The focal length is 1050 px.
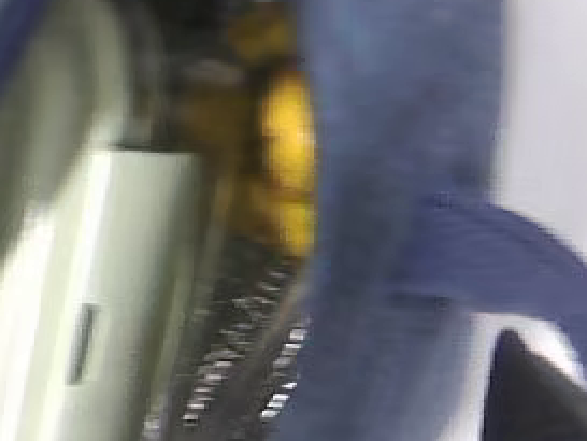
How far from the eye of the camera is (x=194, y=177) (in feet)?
0.778

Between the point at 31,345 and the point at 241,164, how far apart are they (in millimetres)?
73

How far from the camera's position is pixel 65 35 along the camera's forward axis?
0.724 feet

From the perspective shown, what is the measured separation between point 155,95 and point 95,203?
0.027 metres

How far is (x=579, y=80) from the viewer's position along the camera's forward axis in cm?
30.8

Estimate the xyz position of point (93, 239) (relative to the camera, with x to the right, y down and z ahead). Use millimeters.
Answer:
(-42, 4, 219)

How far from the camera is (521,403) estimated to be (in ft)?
0.351

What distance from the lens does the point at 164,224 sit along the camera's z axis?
228mm

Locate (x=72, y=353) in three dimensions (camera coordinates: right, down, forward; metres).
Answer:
(-0.047, 0.029, 0.224)

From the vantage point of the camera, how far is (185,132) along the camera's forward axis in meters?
0.238

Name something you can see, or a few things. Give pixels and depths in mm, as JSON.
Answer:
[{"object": "pear", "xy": [271, 138], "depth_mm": 264}, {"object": "box", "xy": [80, 351], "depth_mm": 224}]

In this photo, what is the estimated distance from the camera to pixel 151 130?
0.734 ft

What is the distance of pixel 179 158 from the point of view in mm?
228

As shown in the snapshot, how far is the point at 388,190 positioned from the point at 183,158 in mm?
55
